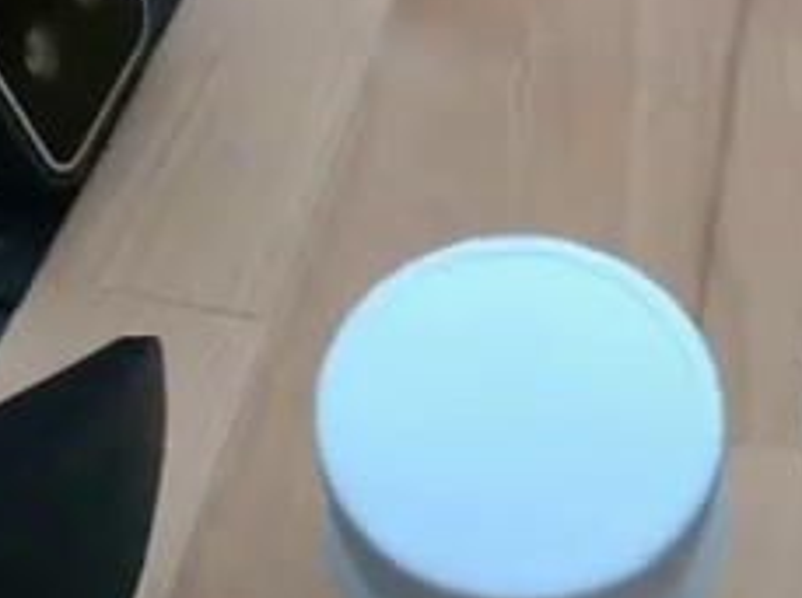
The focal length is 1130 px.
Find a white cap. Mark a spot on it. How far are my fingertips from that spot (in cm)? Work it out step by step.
Where the fingertips would meet: at (481, 381), depth ≈ 10.9 cm
White cap: at (520, 414), depth ≈ 9.8 cm
Forward = object depth - fingertip depth = 9.8 - 10.9 = -1.1 cm
Right of the fingertips ≈ 0.2 cm
Down from the fingertips ≈ 0.1 cm
Total distance = √(forward² + right² + down²) = √((-1.1)² + 0.2² + 0.1²) = 1.1 cm
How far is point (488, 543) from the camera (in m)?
0.09
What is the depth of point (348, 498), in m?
0.10
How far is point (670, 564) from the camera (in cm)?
9.3
